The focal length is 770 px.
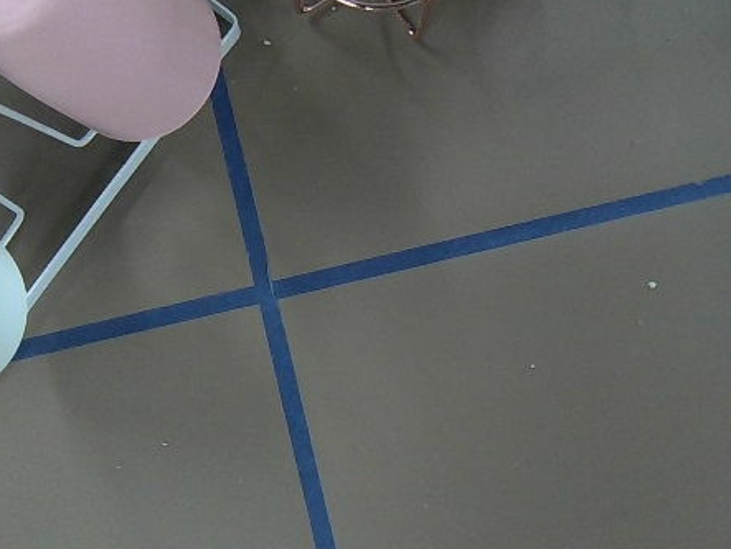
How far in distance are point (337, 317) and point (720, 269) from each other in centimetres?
20.0

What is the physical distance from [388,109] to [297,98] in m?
0.047

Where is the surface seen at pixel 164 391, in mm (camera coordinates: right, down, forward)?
(-101, 59, 382)

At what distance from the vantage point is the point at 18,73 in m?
0.259

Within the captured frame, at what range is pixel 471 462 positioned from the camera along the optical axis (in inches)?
15.27

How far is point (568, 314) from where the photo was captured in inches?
15.56

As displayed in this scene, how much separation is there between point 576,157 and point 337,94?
12.8 cm

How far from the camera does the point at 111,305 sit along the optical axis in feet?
1.259

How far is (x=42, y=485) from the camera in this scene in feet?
1.234

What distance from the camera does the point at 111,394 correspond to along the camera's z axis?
381mm

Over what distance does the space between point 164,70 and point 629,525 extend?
1.016ft

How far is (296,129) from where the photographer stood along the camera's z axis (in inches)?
15.52

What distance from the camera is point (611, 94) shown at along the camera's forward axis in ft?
1.327

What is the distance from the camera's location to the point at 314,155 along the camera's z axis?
0.394 meters

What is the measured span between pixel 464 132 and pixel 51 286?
0.224 m

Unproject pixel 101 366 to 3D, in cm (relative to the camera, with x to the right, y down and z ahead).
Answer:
(-13.2, 4.6, 38.1)

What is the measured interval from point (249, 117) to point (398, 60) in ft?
0.270

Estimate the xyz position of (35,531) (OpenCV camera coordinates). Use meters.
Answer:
(-0.163, 0.128, 0.374)
